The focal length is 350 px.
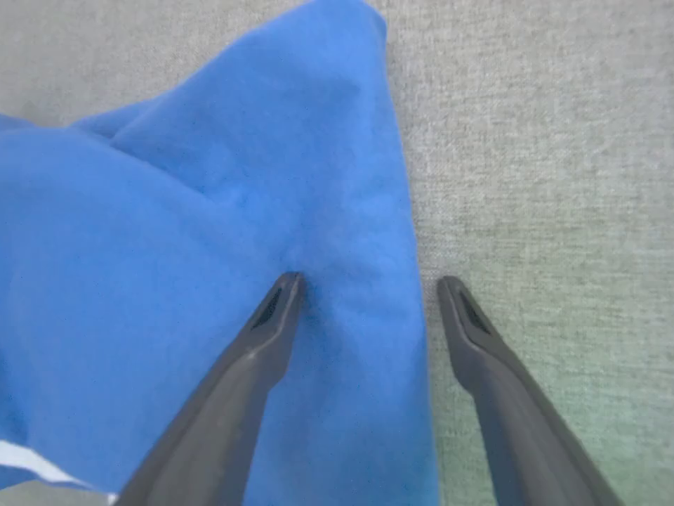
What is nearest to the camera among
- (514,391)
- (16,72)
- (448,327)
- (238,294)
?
(514,391)

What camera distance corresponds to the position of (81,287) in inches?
4.56

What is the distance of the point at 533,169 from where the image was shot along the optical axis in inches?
3.39

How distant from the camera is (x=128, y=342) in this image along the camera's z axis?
113 millimetres

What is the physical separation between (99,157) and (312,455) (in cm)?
11.2

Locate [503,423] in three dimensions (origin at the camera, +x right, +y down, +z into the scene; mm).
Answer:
(31, 32, 63)

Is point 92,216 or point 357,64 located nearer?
point 357,64

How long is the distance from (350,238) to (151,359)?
2.95 inches

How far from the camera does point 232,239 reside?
110 millimetres

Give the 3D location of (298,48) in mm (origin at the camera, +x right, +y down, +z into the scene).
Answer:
(-10, -53, 90)

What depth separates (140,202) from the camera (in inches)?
4.34

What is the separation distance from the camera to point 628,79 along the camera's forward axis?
0.079m

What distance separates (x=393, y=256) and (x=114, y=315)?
9.1cm

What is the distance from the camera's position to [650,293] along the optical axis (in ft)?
0.245

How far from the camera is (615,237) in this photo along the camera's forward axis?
0.256 feet

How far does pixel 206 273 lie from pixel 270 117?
0.051 metres

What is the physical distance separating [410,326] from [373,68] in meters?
0.069

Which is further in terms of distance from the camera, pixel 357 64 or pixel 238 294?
pixel 238 294

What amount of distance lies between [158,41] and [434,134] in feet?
0.410

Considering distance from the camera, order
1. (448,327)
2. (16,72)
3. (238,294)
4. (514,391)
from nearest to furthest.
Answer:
(514,391) < (448,327) < (238,294) < (16,72)

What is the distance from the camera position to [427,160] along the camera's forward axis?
0.098 meters

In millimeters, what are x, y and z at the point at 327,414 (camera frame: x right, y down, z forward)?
(-2, 46, 99)
